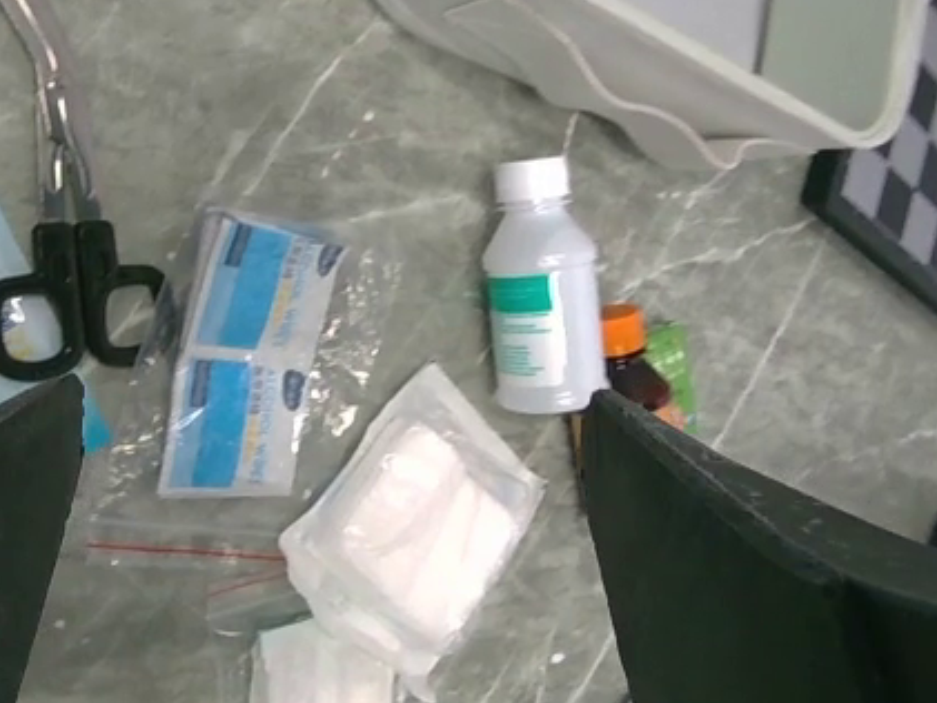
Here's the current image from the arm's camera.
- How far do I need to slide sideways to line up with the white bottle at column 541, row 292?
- right 7.3cm
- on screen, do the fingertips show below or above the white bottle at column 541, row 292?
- below
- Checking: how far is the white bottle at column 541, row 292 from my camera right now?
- about 33.6cm
